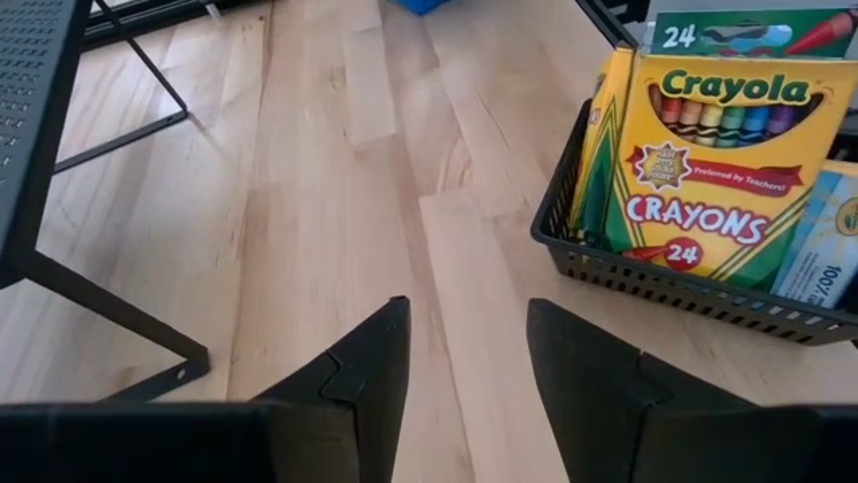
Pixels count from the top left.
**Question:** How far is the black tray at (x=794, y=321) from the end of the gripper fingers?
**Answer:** 0.171 m

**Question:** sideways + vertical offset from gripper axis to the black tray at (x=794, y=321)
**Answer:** right by 0.150 m, down by 0.041 m

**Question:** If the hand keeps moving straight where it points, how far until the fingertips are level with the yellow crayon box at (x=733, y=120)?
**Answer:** 0.082 m

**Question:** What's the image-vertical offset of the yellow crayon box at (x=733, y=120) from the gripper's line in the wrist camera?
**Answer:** up by 0.044 m

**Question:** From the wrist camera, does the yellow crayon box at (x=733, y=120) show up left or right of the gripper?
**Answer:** right

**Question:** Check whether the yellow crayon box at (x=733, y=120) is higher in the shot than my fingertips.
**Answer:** yes

